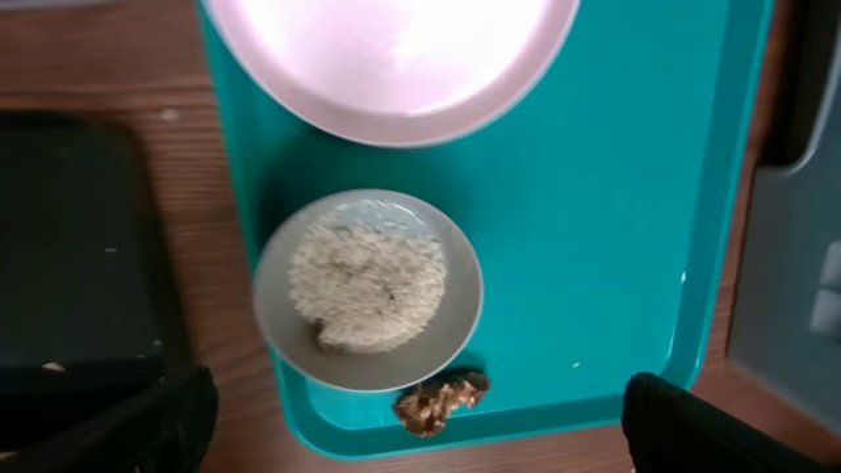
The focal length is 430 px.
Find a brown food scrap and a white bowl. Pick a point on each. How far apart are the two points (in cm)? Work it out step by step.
Brown food scrap: pixel (425, 407), depth ~ 28.9 cm
White bowl: pixel (392, 369), depth ~ 26.1 cm
Difference across the image ~ 4.0 cm
Depth difference = 28.9 - 26.1 = 2.8 cm
Total distance = sqrt(difference across the image**2 + depth difference**2) = sqrt(4.0**2 + 2.8**2) = 4.9 cm
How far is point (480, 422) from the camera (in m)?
0.32
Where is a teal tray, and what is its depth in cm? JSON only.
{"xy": [585, 191], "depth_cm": 27.5}
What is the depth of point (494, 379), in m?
0.32
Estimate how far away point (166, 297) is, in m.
0.26
